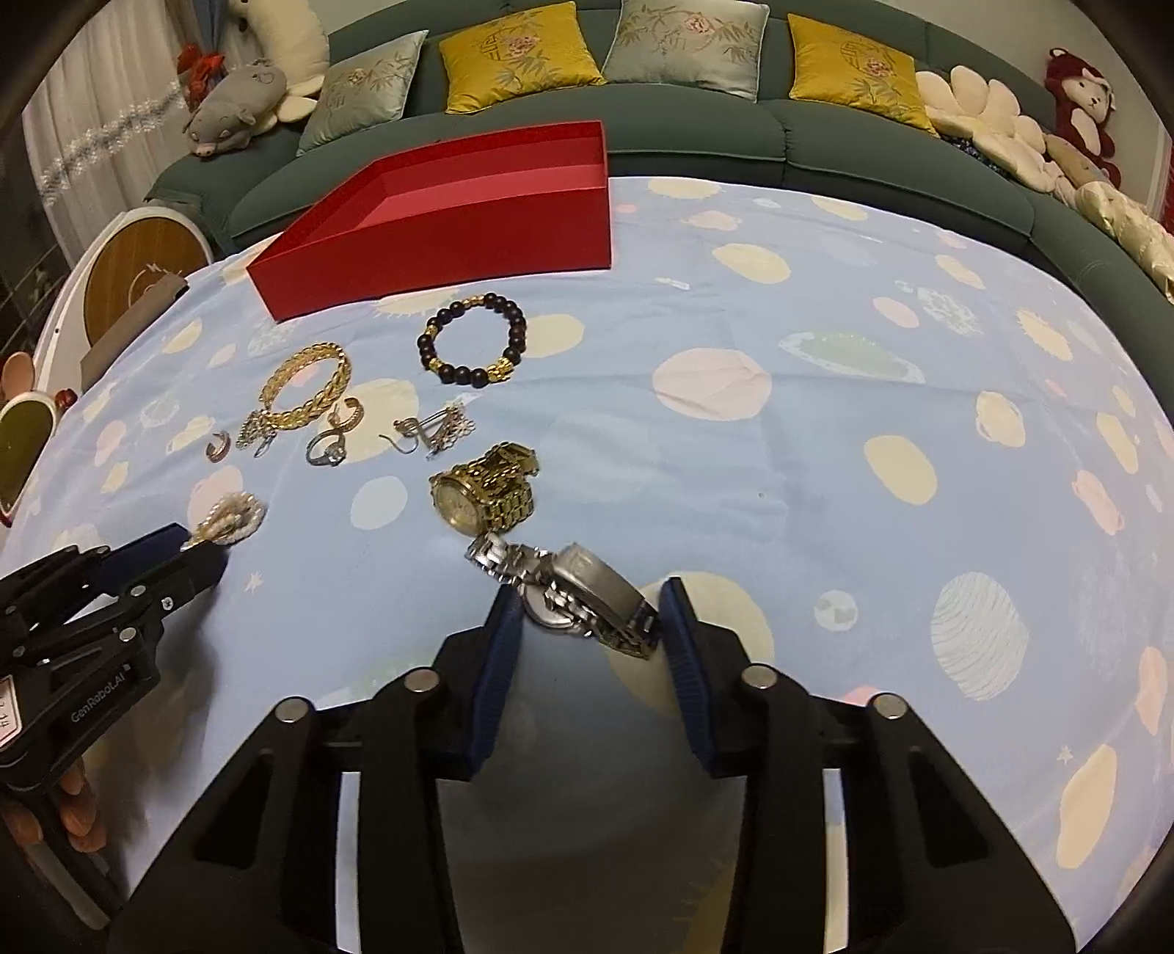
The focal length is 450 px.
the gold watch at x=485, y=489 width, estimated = 0.026m
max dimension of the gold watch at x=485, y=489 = 0.037m
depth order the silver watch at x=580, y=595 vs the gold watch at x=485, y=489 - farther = The gold watch
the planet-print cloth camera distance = 0.151m
